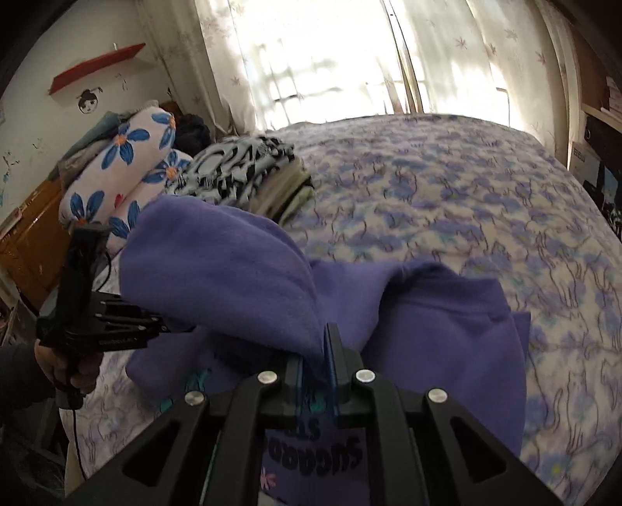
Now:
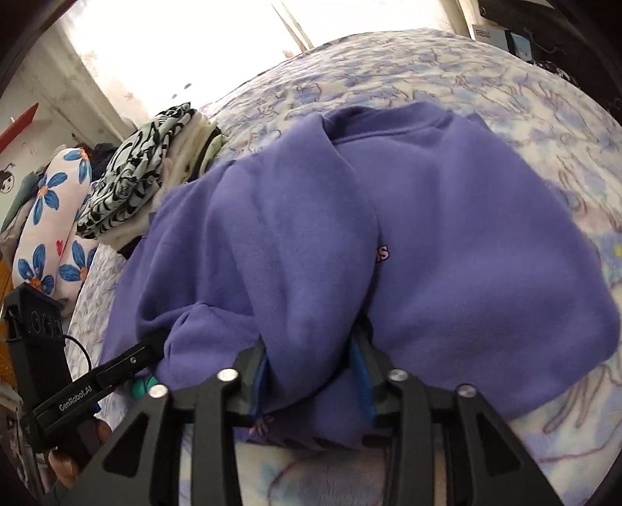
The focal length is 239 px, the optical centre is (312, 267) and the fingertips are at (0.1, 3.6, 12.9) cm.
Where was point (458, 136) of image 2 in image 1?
[499, 339]
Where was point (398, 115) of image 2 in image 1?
[465, 289]
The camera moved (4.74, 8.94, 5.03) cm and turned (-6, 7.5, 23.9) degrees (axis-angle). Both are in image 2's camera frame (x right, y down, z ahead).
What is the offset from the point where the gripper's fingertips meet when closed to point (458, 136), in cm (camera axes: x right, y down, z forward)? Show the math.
Match in image 1: (499, 339)
Lens distortion: too large to triangulate
Depth: about 15.0 cm
Right of the camera: about 12.4 cm
Down from the camera: about -11.1 cm
From the fingertips = (right, down, depth) - fingertips = (12.4, -11.1, 15.0) - (0.1, 3.6, 12.9) = (12.3, -14.7, 2.1) cm
Between the fingers? no
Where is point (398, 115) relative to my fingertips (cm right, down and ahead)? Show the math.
Match in image 1: (465, 289)
Lens distortion: too large to triangulate
Depth: about 19.4 cm
Right of the camera: about 8.7 cm
Down from the camera: about -15.4 cm
From the fingertips = (right, down, depth) - fingertips = (8.7, -15.4, 19.4) - (0.1, 3.6, 12.9) = (8.6, -19.0, 6.5) cm
Between the fingers? no
